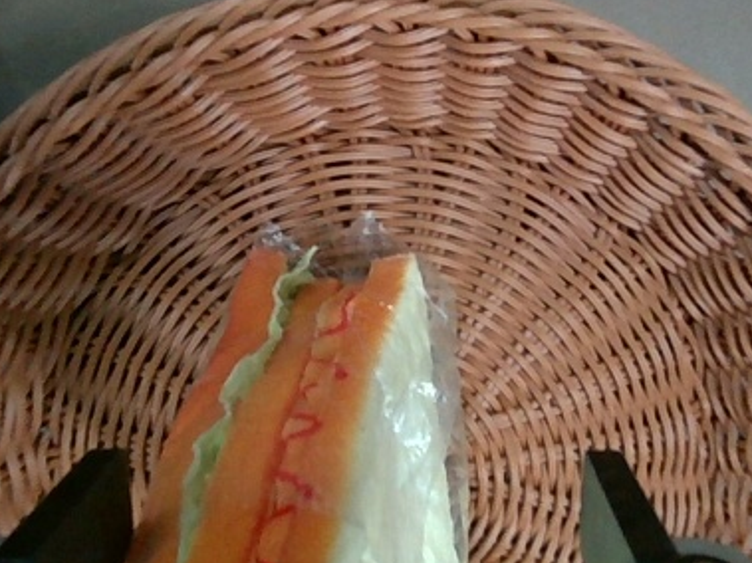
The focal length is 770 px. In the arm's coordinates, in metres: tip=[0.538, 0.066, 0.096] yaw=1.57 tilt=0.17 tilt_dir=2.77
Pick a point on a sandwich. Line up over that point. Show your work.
Sandwich: at (306, 480)
Spot straight below the gripper: (362, 466)
Gap right in the image ≈ -0.010 m
Gap up in the image ≈ 0.004 m
Image right, in the arm's axes = (cos(yaw), sin(yaw)) = (cos(1.57), sin(1.57)) = (0.001, 1.000)
Image up, in the arm's axes = (-sin(yaw), cos(yaw)) = (-1.000, 0.001)
Move = gap right * image right + gap up * image up = -0.010 * (0.001, 1.000) + 0.004 * (-1.000, 0.001) = (-0.004, -0.010) m
New position = tip + move = (0.538, 0.066) + (-0.004, -0.010) = (0.534, 0.056) m
Distance to move = sqrt((-0.004)^2 + (-0.010)^2) = 0.011 m
Already lined up (within 0.02 m)? 0.011 < 0.02, so yes
